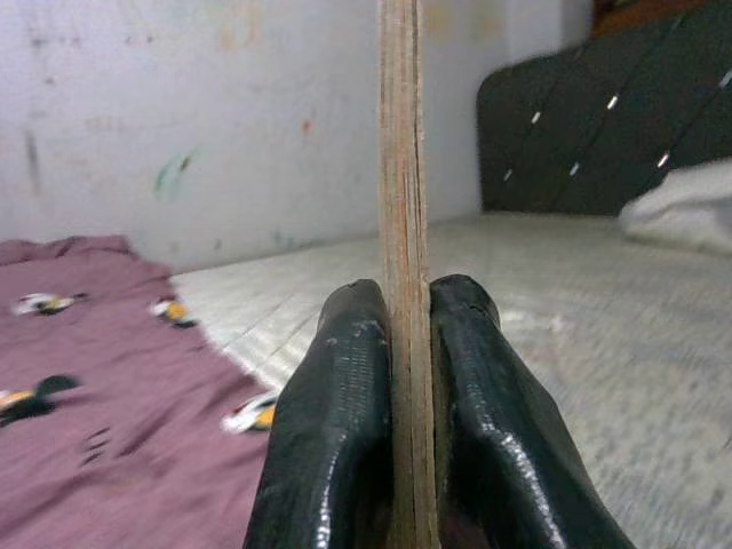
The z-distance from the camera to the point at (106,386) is 552 mm.
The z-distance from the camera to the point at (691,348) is 519 mm.
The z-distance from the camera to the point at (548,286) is 807 mm.
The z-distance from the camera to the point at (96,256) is 1109 mm.
